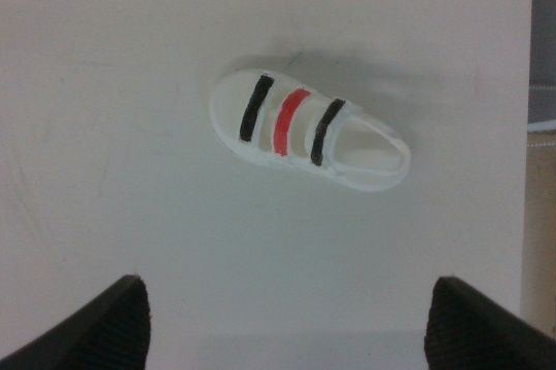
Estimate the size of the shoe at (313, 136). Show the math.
True size ≈ 12.9 cm
Edge pixels: (212, 96), (406, 173)
Apparent size = √((406 − 212)² + (173 − 96)²) = 209 px
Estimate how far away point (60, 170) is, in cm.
29.7
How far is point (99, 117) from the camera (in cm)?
29.7
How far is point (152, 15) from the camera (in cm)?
29.6
